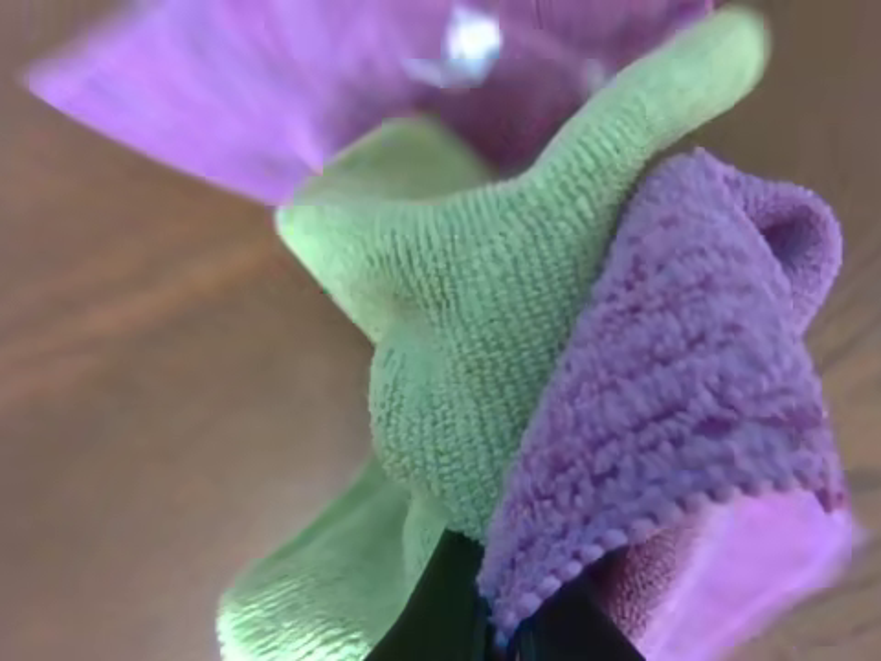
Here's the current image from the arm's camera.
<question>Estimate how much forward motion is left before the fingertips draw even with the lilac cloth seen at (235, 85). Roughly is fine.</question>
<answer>Approx. 19 cm.</answer>
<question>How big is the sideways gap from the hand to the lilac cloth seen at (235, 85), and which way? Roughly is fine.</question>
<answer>Should be 11 cm to the left.</answer>
